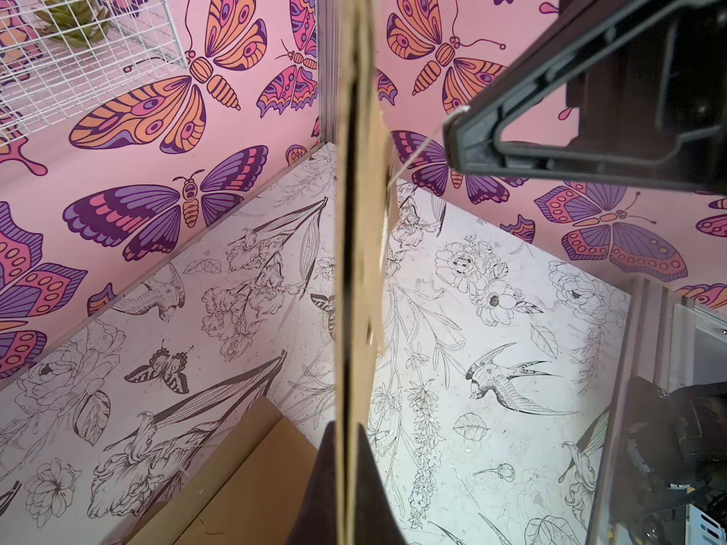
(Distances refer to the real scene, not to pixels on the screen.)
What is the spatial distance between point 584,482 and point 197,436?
50.4 centimetres

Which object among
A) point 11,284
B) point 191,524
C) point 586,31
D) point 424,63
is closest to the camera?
point 586,31

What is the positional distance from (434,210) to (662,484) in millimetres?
507

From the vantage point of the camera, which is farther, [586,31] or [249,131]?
[249,131]

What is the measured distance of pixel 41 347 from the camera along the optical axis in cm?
44.3

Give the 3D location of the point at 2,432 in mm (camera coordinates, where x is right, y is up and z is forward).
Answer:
(-469, -194, 373)

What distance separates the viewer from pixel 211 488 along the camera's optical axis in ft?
1.181

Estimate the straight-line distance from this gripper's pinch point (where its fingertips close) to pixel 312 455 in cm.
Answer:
35.0

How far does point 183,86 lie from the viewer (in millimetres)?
452

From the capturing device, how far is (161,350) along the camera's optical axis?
45.0 cm

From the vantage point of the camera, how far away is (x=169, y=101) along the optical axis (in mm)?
444

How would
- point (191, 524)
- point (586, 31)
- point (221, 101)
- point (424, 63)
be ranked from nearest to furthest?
point (586, 31) → point (191, 524) → point (221, 101) → point (424, 63)

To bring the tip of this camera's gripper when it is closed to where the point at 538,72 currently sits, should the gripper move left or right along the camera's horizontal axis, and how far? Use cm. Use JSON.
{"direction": "right", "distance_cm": 5.8}

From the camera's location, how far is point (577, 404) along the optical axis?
466 millimetres

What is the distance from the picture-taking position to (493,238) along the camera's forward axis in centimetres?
63.7

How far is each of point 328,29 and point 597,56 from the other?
0.688 meters

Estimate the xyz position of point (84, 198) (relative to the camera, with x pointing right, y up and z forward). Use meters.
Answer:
(-0.392, 0.097, 0.406)

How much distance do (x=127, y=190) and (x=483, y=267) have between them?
61.5 cm

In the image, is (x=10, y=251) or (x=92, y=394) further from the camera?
(x=92, y=394)

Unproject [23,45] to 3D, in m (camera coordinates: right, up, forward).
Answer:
(-0.353, 0.222, 0.293)

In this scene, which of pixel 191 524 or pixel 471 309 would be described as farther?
pixel 471 309

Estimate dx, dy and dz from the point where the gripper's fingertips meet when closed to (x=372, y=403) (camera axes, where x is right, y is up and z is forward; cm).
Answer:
(1.7, -12.6, 34.6)

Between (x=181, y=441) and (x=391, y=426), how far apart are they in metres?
0.277

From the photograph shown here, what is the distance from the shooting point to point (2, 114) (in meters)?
0.305

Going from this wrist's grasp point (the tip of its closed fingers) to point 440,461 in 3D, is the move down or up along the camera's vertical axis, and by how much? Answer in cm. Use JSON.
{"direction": "down", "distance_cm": 18.2}

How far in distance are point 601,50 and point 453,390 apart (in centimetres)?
43.7

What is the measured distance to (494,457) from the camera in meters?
0.419
